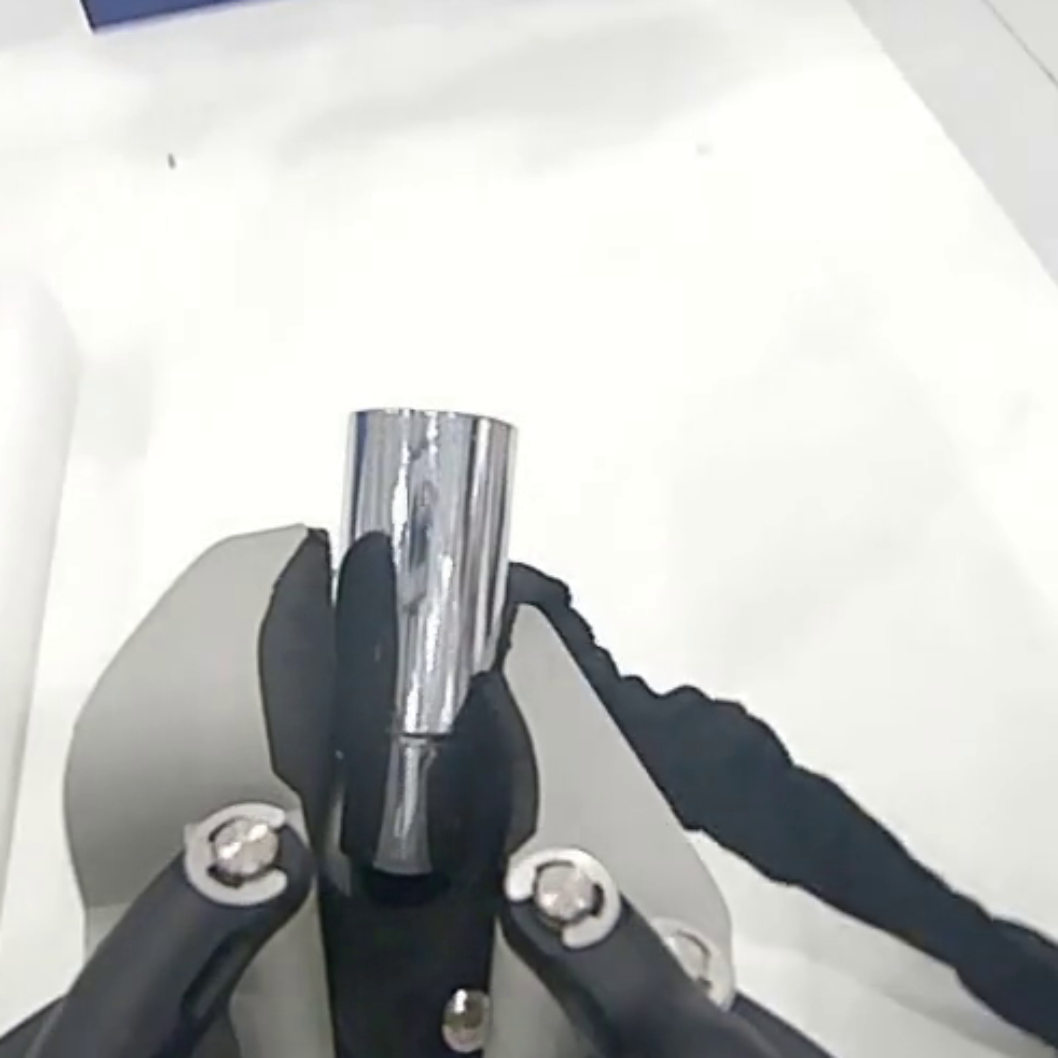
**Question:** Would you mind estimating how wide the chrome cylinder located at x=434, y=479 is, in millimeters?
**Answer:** 19 millimeters

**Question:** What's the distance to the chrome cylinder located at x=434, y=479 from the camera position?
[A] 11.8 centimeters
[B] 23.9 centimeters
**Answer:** [A]

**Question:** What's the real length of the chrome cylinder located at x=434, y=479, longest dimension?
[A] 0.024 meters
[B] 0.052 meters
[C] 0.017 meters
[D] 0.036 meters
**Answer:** [B]

